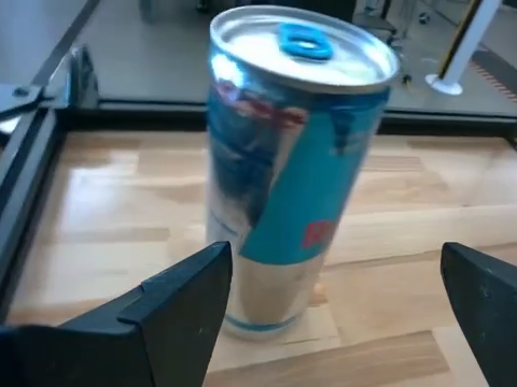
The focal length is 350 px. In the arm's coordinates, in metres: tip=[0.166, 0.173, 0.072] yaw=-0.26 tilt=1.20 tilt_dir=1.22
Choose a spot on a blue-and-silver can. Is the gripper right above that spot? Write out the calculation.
Blue-and-silver can: pixel (289, 161)
Where the gripper would land: (289, 363)
Offset right in the image ≈ -0.022 m
Offset up in the image ≈ 0.011 m
Image right, in the arm's axes = (cos(yaw), sin(yaw)) = (cos(-0.26), sin(-0.26)) = (0.966, -0.257)
Image up, in the arm's axes = (-sin(yaw), cos(yaw)) = (0.257, 0.966)
Move = offset right * image right + offset up * image up = -0.022 * (0.966, -0.257) + 0.011 * (0.257, 0.966) = (-0.018, 0.016) m
Target = tip + move = (0.166, 0.173) + (-0.018, 0.016) = (0.148, 0.189) m
Distance to move = sqrt((-0.018)^2 + 0.016^2) = 0.024 m
Lined up (within 0.02 m)? 0.024 >= 0.02, so no
